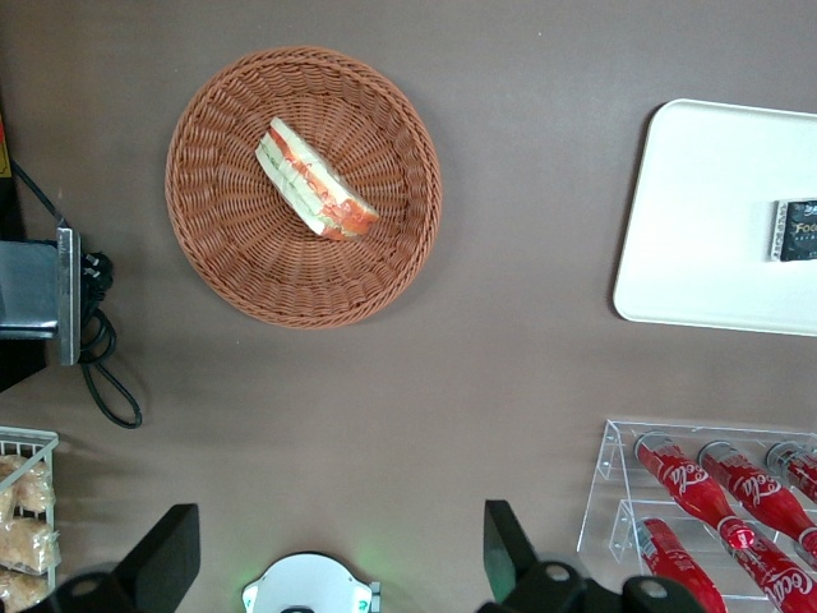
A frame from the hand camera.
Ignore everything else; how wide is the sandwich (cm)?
5.9 centimetres wide.
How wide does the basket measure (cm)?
Best guess: 28.8 centimetres.
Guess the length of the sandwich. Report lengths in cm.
I'd guess 14.7 centimetres.
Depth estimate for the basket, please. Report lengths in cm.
The depth is 56.4 centimetres.
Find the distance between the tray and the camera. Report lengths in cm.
Maybe 60.6 centimetres.
